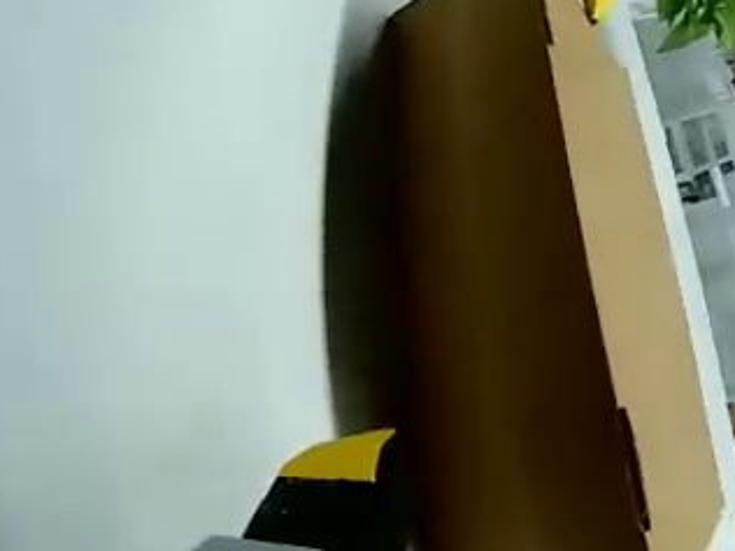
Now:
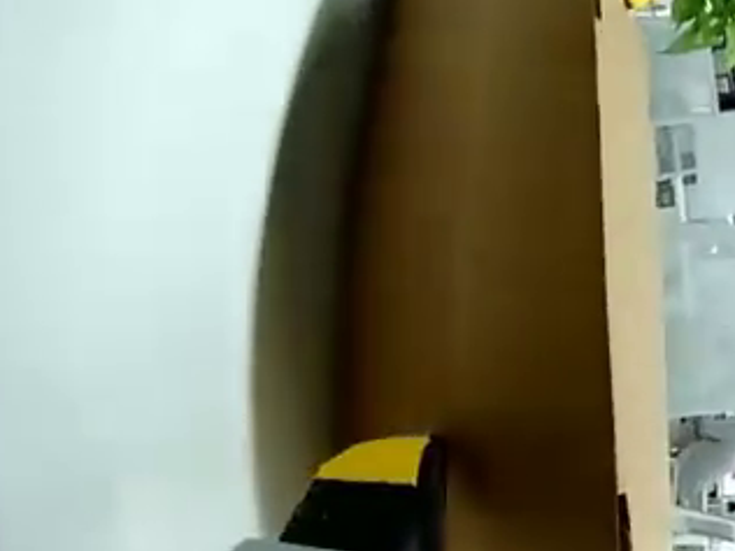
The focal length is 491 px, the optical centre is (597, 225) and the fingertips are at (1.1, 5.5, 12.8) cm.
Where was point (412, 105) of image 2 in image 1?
[424, 147]
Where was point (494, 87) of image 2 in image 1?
[481, 120]
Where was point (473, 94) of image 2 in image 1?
[467, 129]
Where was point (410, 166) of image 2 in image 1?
[430, 195]
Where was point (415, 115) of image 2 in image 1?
[427, 154]
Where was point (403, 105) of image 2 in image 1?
[417, 148]
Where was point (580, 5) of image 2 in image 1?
[533, 38]
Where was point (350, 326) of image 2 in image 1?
[406, 330]
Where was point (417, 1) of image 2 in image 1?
[411, 60]
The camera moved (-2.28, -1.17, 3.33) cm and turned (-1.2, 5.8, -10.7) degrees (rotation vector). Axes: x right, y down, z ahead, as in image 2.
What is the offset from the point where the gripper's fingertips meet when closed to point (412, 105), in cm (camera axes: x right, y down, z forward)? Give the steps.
In image 1: (424, 147)
Lens distortion: too large to triangulate
Depth ≈ 16.3 cm
Right of the camera ≈ -6.6 cm
Down from the camera ≈ -4.3 cm
From the fingertips = (right, down, depth) - fingertips = (-6.6, -4.3, 16.3) - (1.1, 5.5, 12.8) = (-7.7, -9.8, 3.5) cm
Between the fingers? no
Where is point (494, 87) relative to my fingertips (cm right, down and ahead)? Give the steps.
In image 1: (481, 120)
Lens distortion: small
With the camera's turn undone = (481, 120) rotated by (1.2, -5.8, 10.7) degrees = (450, 81)
Disparity in x = 450 - 494 = -44 px
Pixels from centre = 450 - 597 = -147 px
Depth = (focal length · move right - pixels from centre · move ahead) / disparity = (491 · (-2.28) - (-147) · 3.33) / (-44) = (-1119.48 - (-489.51)) / (-44) = -629.97 / (-44) = 14.3 cm
Right of the camera ≈ -3.2 cm
Down from the camera ≈ -4.2 cm
From the fingertips = (right, down, depth) - fingertips = (-3.2, -4.2, 14.3) - (1.1, 5.5, 12.8) = (-4.3, -9.7, 1.5) cm
Between the fingers? no
